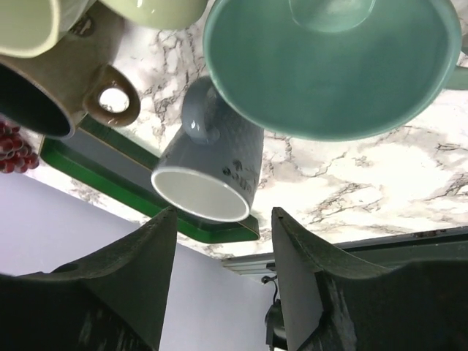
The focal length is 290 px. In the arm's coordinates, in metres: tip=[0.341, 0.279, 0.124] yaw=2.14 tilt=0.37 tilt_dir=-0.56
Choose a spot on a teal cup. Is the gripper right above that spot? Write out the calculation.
Teal cup: at (319, 69)
Where the gripper would land: (277, 80)
Offset right in the image ~ 0.025 m
Offset up in the image ~ 0.032 m
Image right, in the arm's axes = (cos(yaw), sin(yaw)) = (cos(2.14), sin(2.14)) = (-0.539, 0.842)
Image up, in the arm's axes = (-sin(yaw), cos(yaw)) = (-0.842, -0.539)
Move = offset right * image right + offset up * image up = 0.025 * (-0.539, 0.842) + 0.032 * (-0.842, -0.539) = (-0.040, 0.004) m
Target = tip + move = (0.341, 0.279) + (-0.040, 0.004) = (0.301, 0.283) m
Distance to move = sqrt((-0.040)**2 + 0.004**2) = 0.040 m
Lined up (within 0.02 m)? 0.040 >= 0.02, so no
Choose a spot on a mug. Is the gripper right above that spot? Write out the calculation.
Mug: at (207, 172)
Where the gripper would land: (277, 80)
Offset right in the image ~ -0.018 m
Offset up in the image ~ 0.002 m
Image right, in the arm's axes = (cos(yaw), sin(yaw)) = (cos(2.14), sin(2.14)) = (-0.539, 0.842)
Image up, in the arm's axes = (-sin(yaw), cos(yaw)) = (-0.842, -0.539)
Move = offset right * image right + offset up * image up = -0.018 * (-0.539, 0.842) + 0.002 * (-0.842, -0.539) = (0.008, -0.016) m
Target = tip + move = (0.341, 0.279) + (0.008, -0.016) = (0.349, 0.263) m
Distance to move = sqrt(0.008**2 + (-0.016)**2) = 0.018 m
Lined up (within 0.02 m)? 0.018 < 0.02, so yes
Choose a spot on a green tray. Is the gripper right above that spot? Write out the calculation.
Green tray: at (91, 156)
Where the gripper would land: (277, 80)
Offset right in the image ~ -0.246 m
Offset up in the image ~ -0.195 m
Image right, in the arm's axes = (cos(yaw), sin(yaw)) = (cos(2.14), sin(2.14)) = (-0.539, 0.842)
Image up, in the arm's axes = (-sin(yaw), cos(yaw)) = (-0.842, -0.539)
Move = offset right * image right + offset up * image up = -0.246 * (-0.539, 0.842) + (-0.195) * (-0.842, -0.539) = (0.297, -0.102) m
Target = tip + move = (0.341, 0.279) + (0.297, -0.102) = (0.638, 0.177) m
Distance to move = sqrt(0.297**2 + (-0.102)**2) = 0.314 m
Lined up (within 0.02 m)? 0.314 >= 0.02, so no
